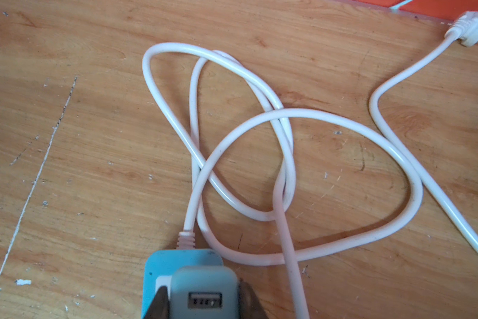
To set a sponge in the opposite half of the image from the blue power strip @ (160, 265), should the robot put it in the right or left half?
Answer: right
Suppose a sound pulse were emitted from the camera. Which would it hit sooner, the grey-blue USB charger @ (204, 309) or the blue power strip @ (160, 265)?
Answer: the grey-blue USB charger
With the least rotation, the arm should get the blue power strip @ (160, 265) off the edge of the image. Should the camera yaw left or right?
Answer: right
